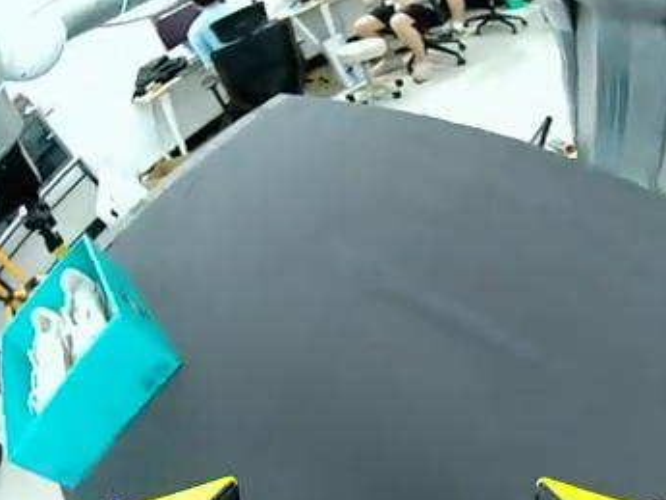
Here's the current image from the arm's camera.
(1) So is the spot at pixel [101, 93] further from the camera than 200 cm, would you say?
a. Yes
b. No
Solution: a
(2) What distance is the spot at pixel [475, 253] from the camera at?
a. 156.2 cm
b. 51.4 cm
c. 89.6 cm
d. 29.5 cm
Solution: b
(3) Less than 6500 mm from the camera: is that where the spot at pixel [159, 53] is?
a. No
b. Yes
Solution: b
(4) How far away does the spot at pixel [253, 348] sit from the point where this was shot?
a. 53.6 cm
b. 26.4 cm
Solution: a
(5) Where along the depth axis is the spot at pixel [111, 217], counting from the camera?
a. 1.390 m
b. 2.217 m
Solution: b
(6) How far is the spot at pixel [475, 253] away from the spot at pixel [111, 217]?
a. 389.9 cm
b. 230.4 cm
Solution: b
